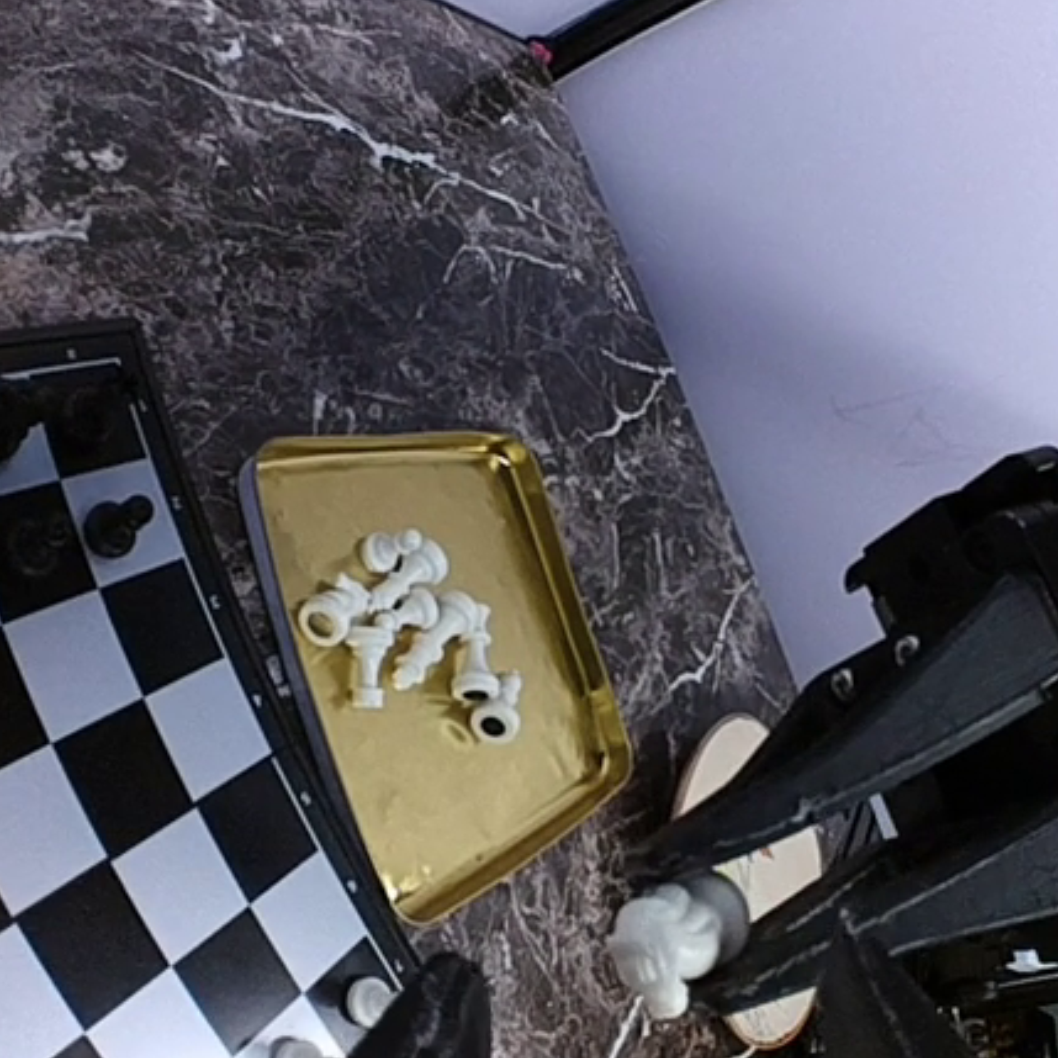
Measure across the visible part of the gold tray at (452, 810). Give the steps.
Actual size ≈ 17.9 cm
Opposite edges: (370, 438), (512, 871)
Size in the image = √((512 − 370)² + (871 − 438)²) = 456 px
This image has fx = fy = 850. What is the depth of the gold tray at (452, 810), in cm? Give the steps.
Depth = focal length × actual size / size in the image = 850 × 17.9 / 456 = 33.4 cm
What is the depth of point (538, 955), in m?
0.32
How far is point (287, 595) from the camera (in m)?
0.27
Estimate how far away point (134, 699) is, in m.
0.20
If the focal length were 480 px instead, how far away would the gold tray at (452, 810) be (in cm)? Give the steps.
Depth = focal length × actual size / size in the image = 480 × 17.9 / 456 = 18.8 cm
